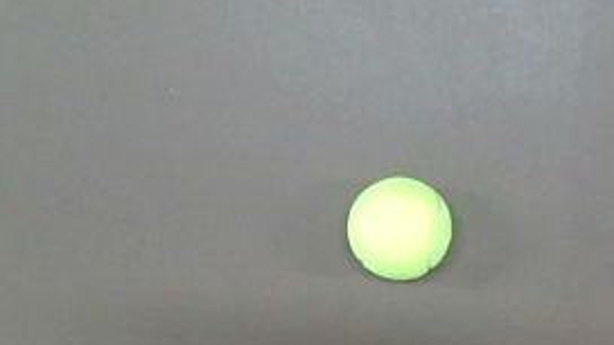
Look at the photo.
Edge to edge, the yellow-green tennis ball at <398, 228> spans 2.6 in.
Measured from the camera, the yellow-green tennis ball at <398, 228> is 21.3 in away.
